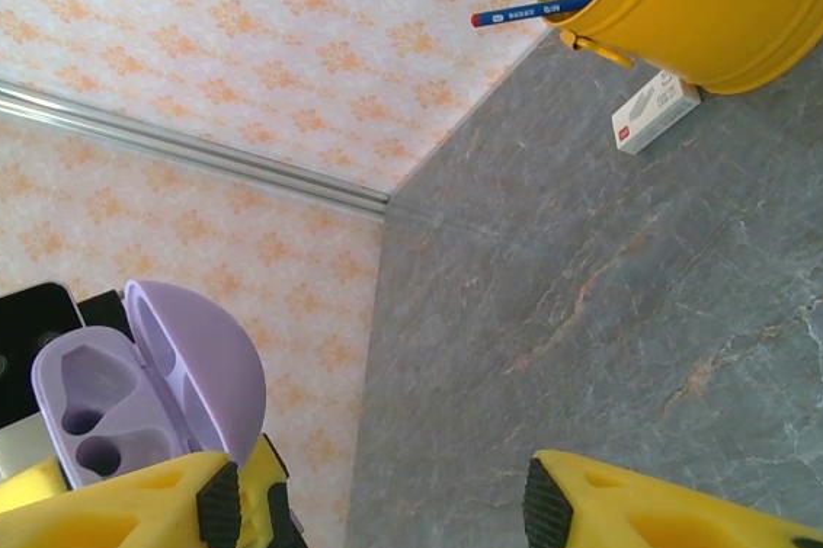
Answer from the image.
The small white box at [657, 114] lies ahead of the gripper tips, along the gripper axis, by 285 millimetres.
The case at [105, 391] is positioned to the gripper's left.
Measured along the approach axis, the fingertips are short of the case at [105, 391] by 27 millimetres.
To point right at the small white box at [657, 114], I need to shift 171 millimetres right and 2 millimetres up.
